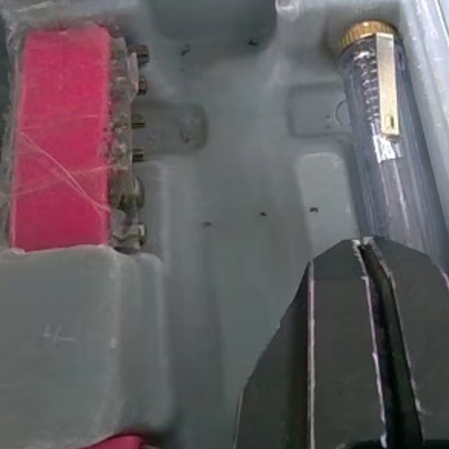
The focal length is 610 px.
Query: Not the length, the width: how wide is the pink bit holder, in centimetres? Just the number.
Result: 1.7
